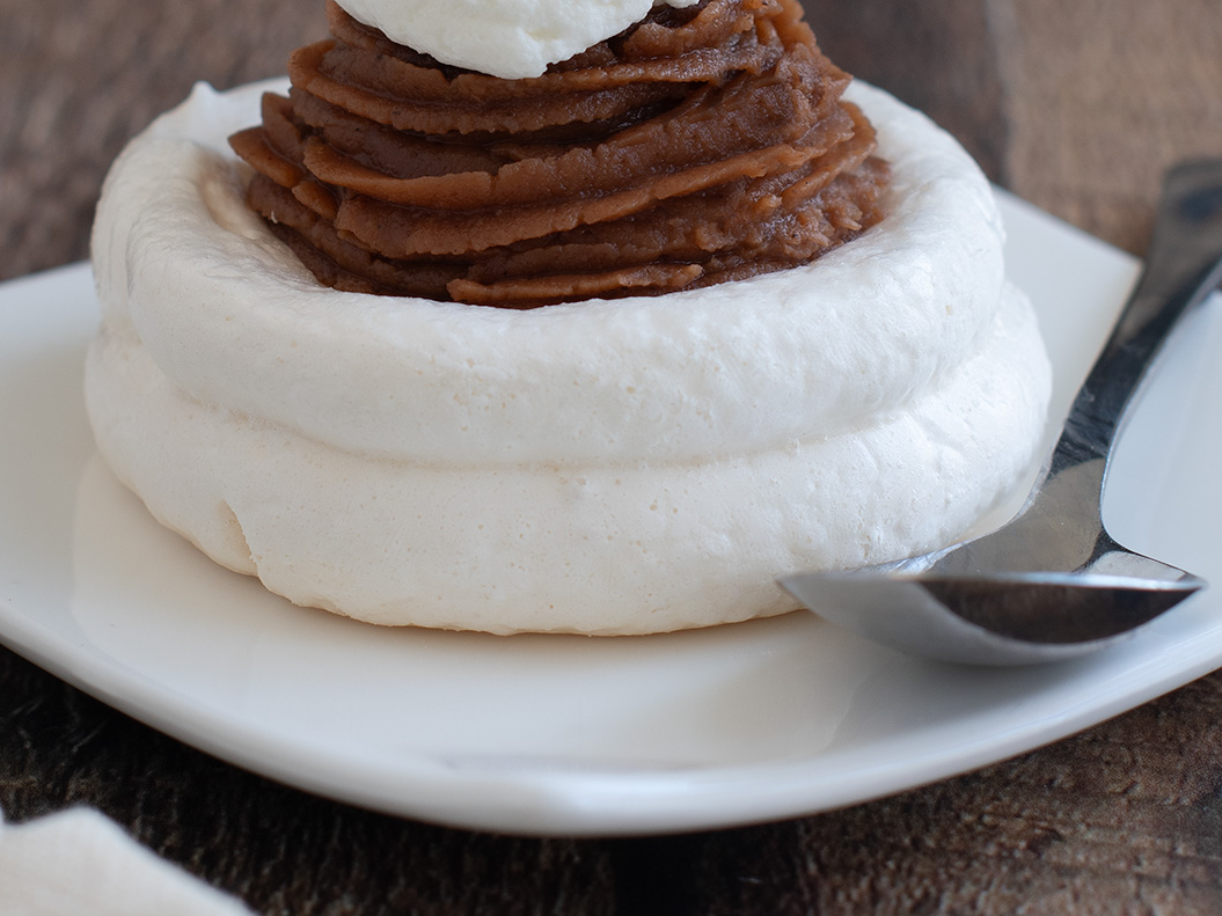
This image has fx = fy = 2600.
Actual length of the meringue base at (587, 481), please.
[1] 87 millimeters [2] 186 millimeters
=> 1
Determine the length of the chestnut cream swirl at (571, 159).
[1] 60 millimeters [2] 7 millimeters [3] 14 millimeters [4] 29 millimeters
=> 1
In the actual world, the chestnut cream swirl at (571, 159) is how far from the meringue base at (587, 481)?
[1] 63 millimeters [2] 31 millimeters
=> 2
